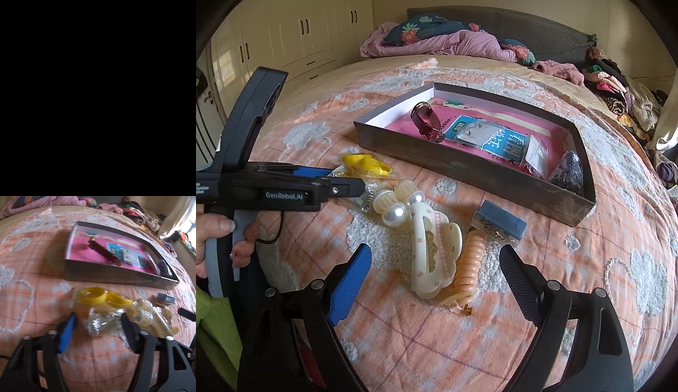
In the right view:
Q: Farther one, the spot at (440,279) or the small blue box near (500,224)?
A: small blue box near (500,224)
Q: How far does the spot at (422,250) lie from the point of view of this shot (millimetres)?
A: 130
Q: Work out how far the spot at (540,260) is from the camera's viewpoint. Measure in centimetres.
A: 14.1
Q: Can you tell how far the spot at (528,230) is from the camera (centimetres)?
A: 16.2
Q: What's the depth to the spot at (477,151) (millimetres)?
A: 229
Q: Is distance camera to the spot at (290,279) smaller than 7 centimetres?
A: No
